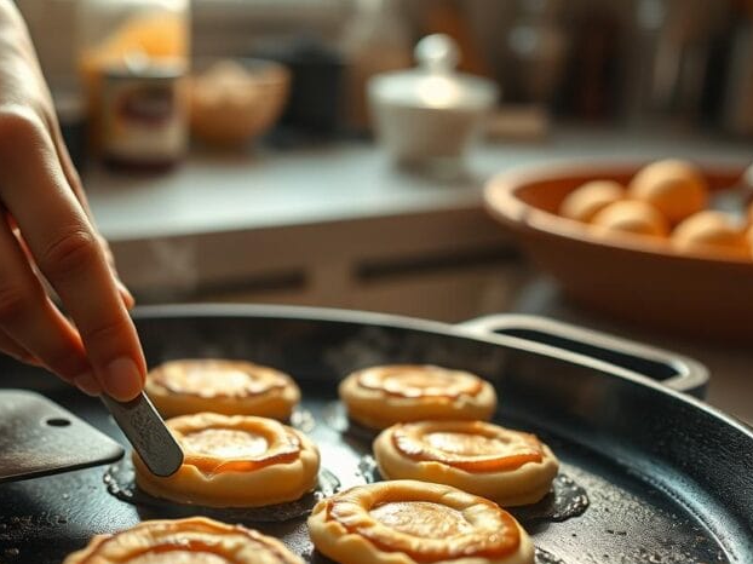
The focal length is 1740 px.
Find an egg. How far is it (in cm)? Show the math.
Location: (670, 189)
Opposite edges: (631, 180), (706, 196)
Span in pixels = sqrt((706 - 631)^2 + (196 - 180)^2) = 77 px
True span: about 5.1 cm
Distance from the camera = focal length * true span / span in pixels = 1740 * 5.1 / 77 = 115.2 cm
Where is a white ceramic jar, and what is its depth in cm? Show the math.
Location: (430, 108)
Opposite edges: (407, 166), (454, 42)
Span in pixels = sqrt((454 - 407)^2 + (166 - 42)^2) = 133 px
True span: about 10.2 cm
Distance from the camera = focal length * true span / span in pixels = 1740 * 10.2 / 133 = 133.4 cm
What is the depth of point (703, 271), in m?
1.002
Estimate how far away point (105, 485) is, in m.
0.834
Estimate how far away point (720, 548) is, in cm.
79.9
